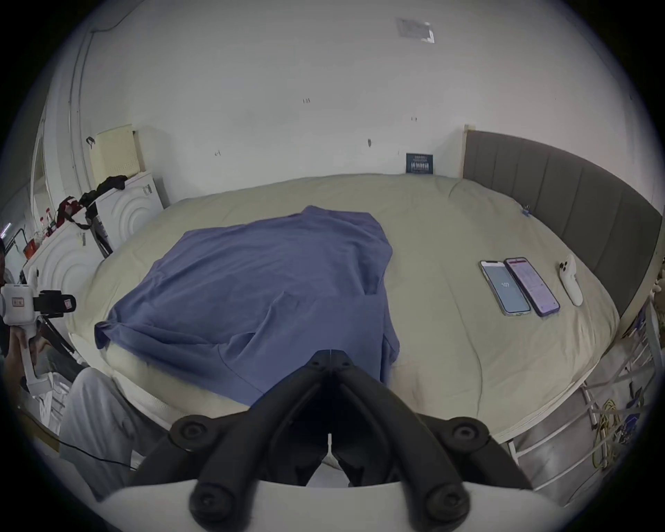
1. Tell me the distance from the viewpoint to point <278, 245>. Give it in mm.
Approx. 425 mm.
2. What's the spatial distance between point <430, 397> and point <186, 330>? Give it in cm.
Approx. 36.0 cm.
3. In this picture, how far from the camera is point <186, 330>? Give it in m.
Approx. 0.251 m.
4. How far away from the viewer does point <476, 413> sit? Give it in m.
Approx. 0.145 m.
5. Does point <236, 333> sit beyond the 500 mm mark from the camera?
No.
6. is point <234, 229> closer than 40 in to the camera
Yes.
